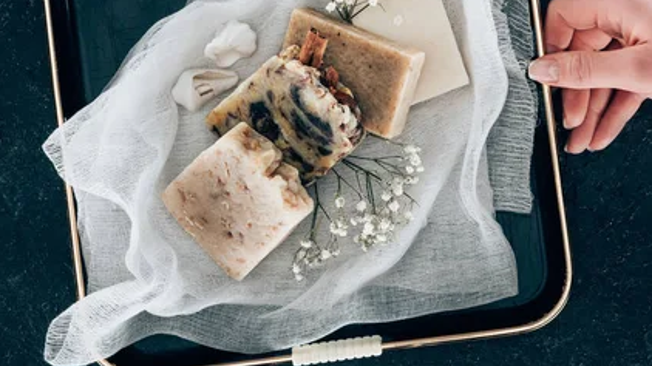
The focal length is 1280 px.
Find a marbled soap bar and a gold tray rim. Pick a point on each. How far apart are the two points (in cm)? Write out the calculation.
Marbled soap bar: pixel (294, 111), depth: about 73.8 cm
Gold tray rim: pixel (538, 48), depth: about 77.2 cm
Offset in the image plane: about 14.9 cm
Depth offset = 77.2 - 73.8 = 3.4 cm
Straight-line distance = sqrt(offset in the image plane^2 + depth offset^2) = sqrt(14.9^2 + 3.4^2) = 15.3 cm
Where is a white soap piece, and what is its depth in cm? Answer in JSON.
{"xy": [419, 27], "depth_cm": 75.8}
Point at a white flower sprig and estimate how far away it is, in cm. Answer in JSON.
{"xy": [365, 206], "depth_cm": 75.3}
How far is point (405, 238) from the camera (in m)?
0.756
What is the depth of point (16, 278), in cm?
84.3
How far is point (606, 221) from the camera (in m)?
0.846
